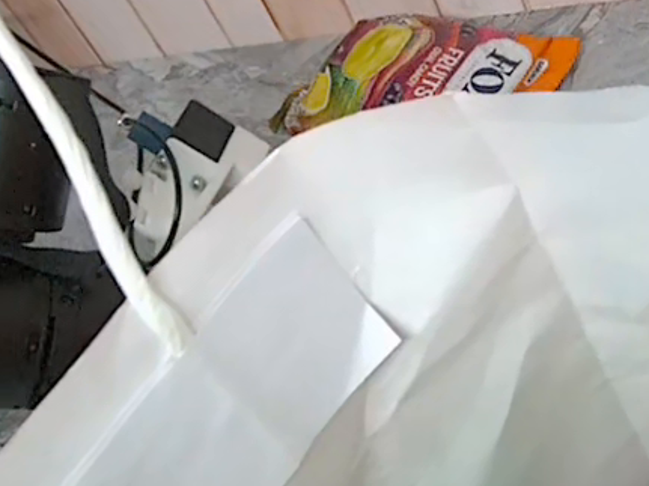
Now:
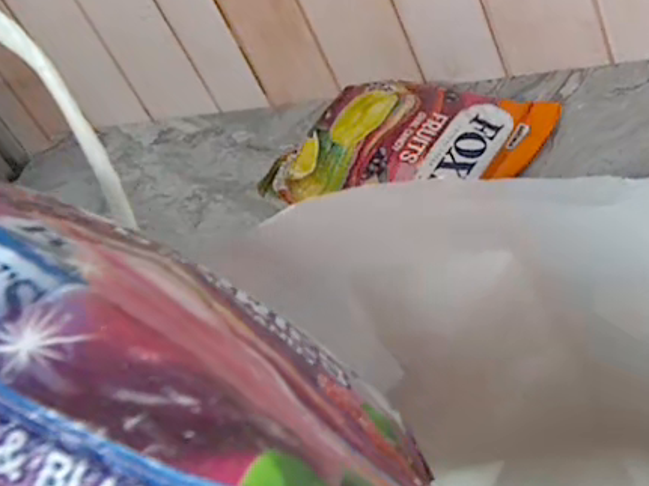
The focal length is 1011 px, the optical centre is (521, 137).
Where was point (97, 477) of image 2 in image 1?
moved
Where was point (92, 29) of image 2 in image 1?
out of view
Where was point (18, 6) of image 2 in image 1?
out of view
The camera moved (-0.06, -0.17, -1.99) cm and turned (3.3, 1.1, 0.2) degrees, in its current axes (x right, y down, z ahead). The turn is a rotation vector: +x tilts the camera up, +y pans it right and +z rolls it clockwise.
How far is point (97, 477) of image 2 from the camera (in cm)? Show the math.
Same point in image 1: it moved, so can't triangulate
Depth by eye ≈ 12.8 cm
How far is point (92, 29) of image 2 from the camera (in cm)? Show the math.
Same point in image 1: out of view, so can't triangulate
Depth by eye ≈ 79.0 cm
